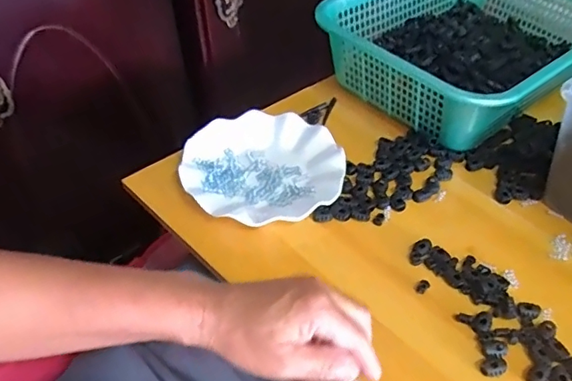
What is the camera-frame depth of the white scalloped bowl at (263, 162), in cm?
59.3
